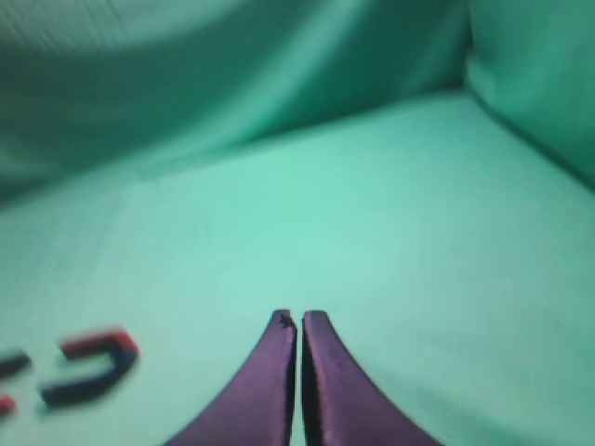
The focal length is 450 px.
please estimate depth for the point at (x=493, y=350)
About 30.1cm from the camera.
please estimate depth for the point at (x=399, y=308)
About 34.4cm from the camera.
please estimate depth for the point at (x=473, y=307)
About 32.9cm from the camera.
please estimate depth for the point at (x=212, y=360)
About 34.9cm from the camera.
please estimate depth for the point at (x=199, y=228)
About 48.7cm from the camera.
